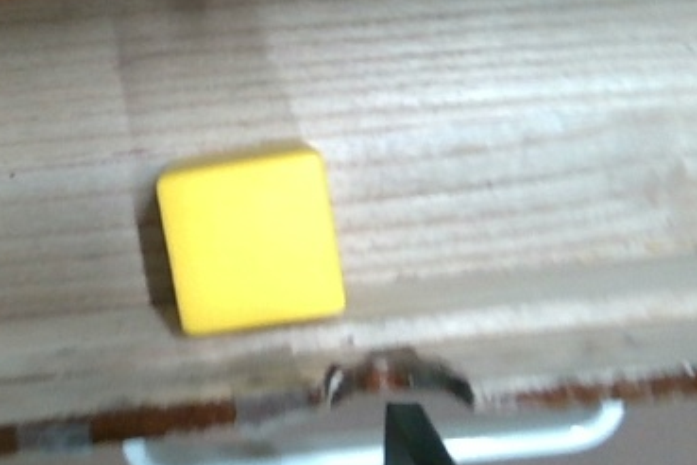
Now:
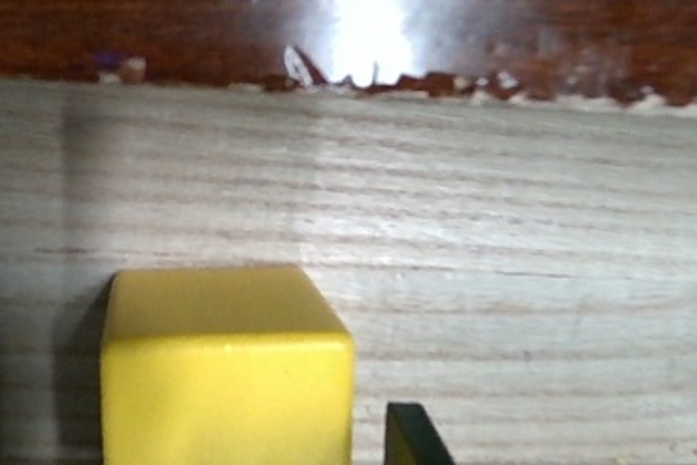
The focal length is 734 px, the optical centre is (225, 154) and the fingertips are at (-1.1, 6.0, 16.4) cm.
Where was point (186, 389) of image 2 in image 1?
[214, 200]
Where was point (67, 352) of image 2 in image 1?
[145, 224]
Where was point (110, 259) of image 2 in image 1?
[165, 153]
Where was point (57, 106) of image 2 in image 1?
[113, 51]
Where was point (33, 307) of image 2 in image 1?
[117, 195]
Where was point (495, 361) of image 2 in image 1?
[465, 192]
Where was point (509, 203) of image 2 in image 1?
[451, 69]
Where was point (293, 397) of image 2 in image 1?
[287, 197]
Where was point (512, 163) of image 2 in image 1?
[447, 39]
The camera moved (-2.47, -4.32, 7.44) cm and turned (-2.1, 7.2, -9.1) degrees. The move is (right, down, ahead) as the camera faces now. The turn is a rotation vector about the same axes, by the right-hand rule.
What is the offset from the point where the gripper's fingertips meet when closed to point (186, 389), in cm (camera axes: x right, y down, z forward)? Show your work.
Match in image 1: (214, 200)
Lens distortion: small
Corrected for the turn = (214, 200) rotated by (2.1, -7.2, 9.1) degrees = (116, 164)
Parallax in y = 164 - 389 = -225 px
Pixels from centre = 164 - 154 = 10 px
Depth = (focal length * move down - pixels from centre * move ahead) / parallax = (734 * (-4.32) - 10 * 7.44) / (-225) = (-3170.88 - 74.4) / (-225) = -3245.28 / (-225) = 14.4 cm
Right of the camera = (x - centre x) * depth / focal length = (186 - 225) * 14.4 / 734 = -0.8 cm
Down from the camera = (y - centre y) * depth / focal length = (389 - 154) * 14.4 / 734 = 4.6 cm
From the fingertips = (right, down, depth) - fingertips = (-0.8, 4.6, 14.4) - (-1.1, 6.0, 16.4) = (0.3, -1.4, -2.0) cm
Is that point where the fingertips would close? maybe
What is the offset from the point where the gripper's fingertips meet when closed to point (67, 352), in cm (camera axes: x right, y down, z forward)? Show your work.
Match in image 1: (145, 224)
Lens distortion: small
Corrected for the turn = (145, 224) rotated by (2.1, -7.2, 9.1) degrees = (42, 177)
Parallax in y = 177 - 352 = -175 px
Pixels from centre = 177 - 154 = 23 px
Depth = (focal length * move down - pixels from centre * move ahead) / parallax = (734 * (-4.32) - 23 * 7.44) / (-175) = (-3170.88 - 171.12) / (-175) = -3342 / (-175) = 19.1 cm
Right of the camera = (x - centre x) * depth / focal length = (67 - 225) * 19.1 / 734 = -4.1 cm
Down from the camera = (y - centre y) * depth / focal length = (352 - 154) * 19.1 / 734 = 5.2 cm
From the fingertips = (right, down, depth) - fingertips = (-4.1, 5.2, 19.1) - (-1.1, 6.0, 16.4) = (-3.0, -0.8, 2.7) cm
Is that point where the fingertips would close? no
